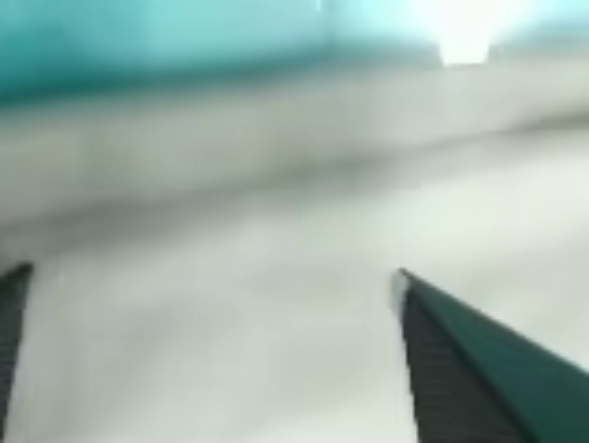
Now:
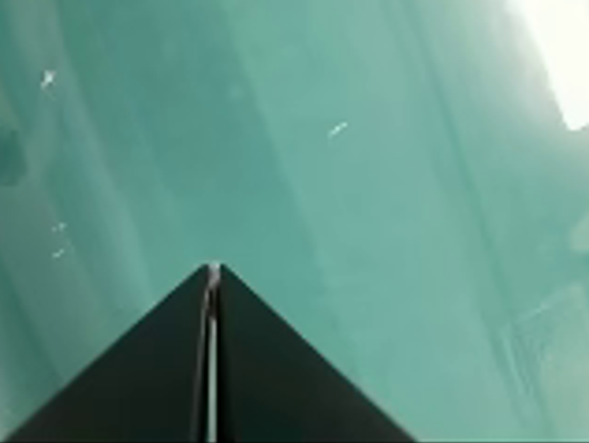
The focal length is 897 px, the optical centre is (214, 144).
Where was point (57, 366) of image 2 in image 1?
out of view
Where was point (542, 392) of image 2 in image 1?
out of view
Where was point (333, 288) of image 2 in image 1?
out of view
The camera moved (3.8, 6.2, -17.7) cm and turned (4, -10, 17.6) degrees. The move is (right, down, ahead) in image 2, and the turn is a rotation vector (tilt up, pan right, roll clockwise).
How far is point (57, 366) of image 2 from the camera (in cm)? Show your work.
Match in image 1: out of view, so can't triangulate
Estimated depth ~ 38.5 cm
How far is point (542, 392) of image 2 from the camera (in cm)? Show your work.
Match in image 1: out of view, so can't triangulate
Estimated depth ~ 46.3 cm
